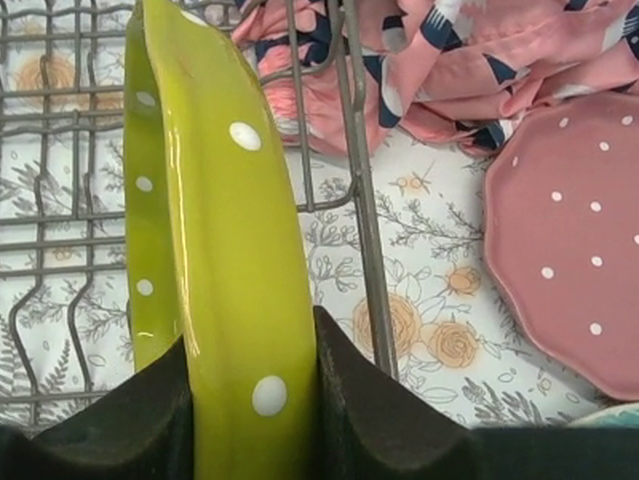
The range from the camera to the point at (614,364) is 365 mm.
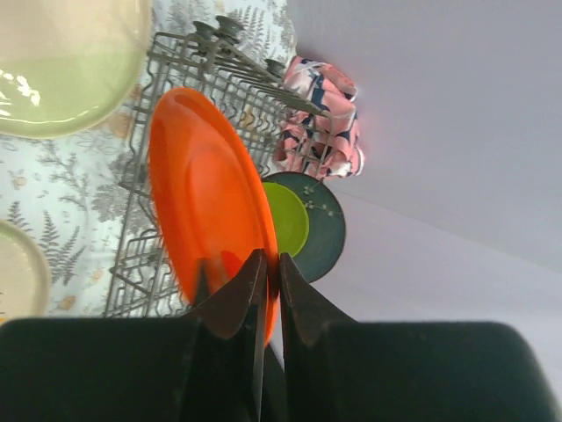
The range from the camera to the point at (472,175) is 738 mm.
